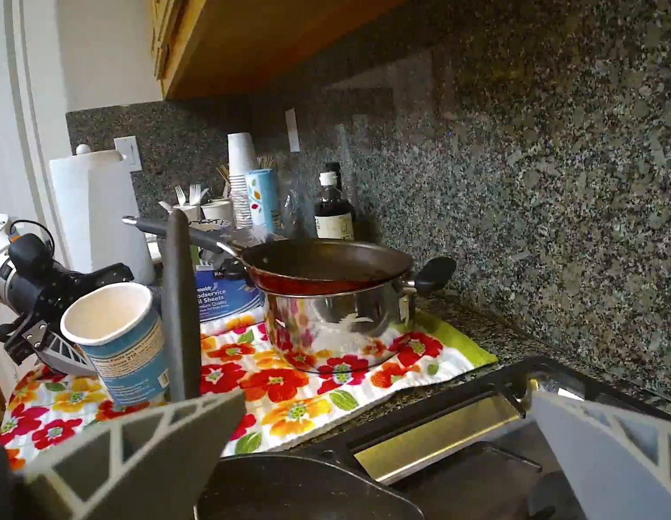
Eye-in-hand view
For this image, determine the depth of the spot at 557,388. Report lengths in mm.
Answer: I'd say 380 millimeters.
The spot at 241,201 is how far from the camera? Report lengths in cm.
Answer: 112.8 centimeters from the camera.
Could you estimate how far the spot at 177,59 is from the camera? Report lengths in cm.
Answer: Close to 92.1 centimeters.
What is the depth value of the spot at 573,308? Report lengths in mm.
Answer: Estimated at 443 millimeters.
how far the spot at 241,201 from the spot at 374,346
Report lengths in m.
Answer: Close to 0.745 meters.
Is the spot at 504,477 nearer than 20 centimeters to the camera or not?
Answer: nope
